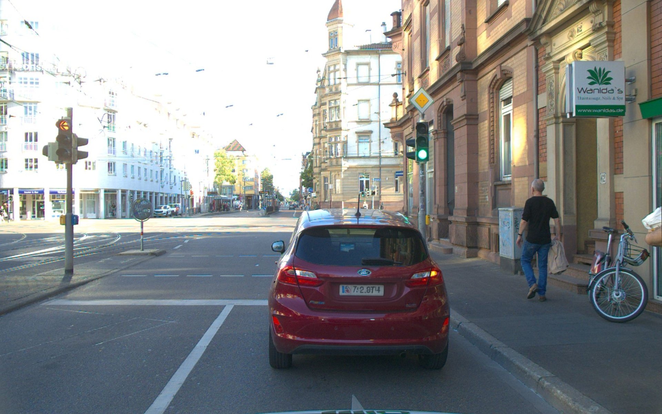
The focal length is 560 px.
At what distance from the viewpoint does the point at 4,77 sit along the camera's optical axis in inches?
2376

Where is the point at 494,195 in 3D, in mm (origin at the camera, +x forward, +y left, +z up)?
(13477, -3826, 185)

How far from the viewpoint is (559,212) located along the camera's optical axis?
820 centimetres

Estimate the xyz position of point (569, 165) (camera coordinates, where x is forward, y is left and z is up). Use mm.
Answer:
(9945, -4159, 649)

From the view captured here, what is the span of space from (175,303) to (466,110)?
9.08 metres

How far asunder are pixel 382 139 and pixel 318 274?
58400 millimetres

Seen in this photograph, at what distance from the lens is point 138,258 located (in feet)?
50.1

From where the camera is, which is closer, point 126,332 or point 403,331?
point 403,331

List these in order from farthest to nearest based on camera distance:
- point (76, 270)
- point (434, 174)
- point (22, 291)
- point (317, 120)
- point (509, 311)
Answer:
point (317, 120)
point (434, 174)
point (76, 270)
point (22, 291)
point (509, 311)

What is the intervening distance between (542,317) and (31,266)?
38.3ft

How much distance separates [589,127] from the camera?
10.00 meters

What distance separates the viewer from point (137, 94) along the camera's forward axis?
73.5 meters

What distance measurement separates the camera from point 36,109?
6175 centimetres

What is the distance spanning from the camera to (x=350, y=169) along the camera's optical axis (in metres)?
62.7

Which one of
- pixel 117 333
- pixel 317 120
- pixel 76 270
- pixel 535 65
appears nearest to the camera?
pixel 117 333

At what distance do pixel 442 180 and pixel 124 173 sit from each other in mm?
60825

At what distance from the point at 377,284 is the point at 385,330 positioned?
372mm

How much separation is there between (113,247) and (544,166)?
14586mm

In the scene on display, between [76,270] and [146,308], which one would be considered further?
[76,270]

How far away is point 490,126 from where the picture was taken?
1360cm

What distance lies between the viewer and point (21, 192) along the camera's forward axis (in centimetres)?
6093

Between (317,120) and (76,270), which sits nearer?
(76,270)

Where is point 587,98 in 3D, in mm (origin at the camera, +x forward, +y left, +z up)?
(7433, -3352, 1342)
